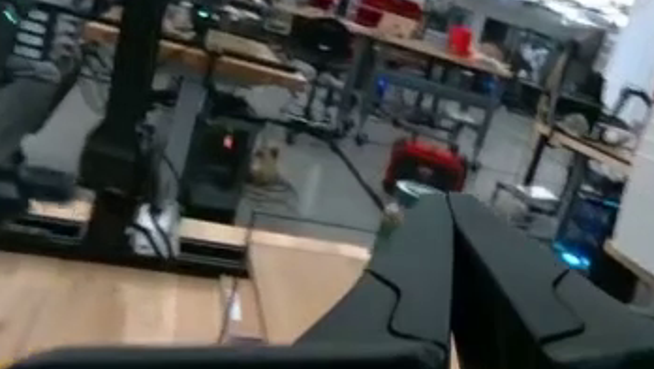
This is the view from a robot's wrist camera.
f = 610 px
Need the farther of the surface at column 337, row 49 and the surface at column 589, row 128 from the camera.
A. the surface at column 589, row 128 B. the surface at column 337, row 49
B
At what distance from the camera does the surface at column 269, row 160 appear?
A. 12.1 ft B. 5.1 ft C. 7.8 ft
A
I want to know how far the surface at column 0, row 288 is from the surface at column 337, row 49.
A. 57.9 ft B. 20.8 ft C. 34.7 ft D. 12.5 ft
D
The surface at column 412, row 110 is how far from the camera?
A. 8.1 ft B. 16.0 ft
B
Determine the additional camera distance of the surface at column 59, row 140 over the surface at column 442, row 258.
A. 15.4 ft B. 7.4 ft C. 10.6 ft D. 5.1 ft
C
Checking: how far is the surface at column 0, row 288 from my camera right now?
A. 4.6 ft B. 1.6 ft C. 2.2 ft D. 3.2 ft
C
